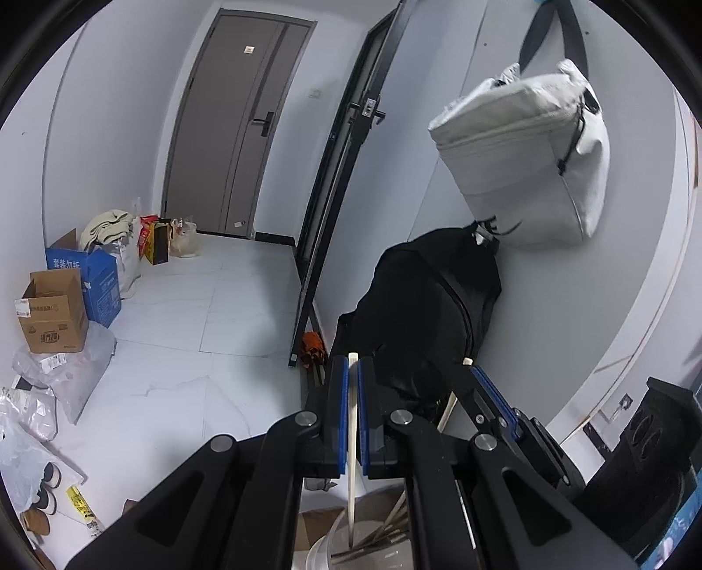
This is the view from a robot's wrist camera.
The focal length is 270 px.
**What distance separates the surface at (380, 442) from the camera, in metres?**
0.069 m.

**What distance separates the surface at (294, 158) from the camera, in metres?**
1.944 m.

**What distance separates the surface at (172, 354) from the camera, in metres?**
0.893 m.

**What distance separates the surface at (455, 103) from the camera, in metres?**
0.302 m.

**What distance separates the surface at (238, 231) from the camera, in metres?**
2.156 m.

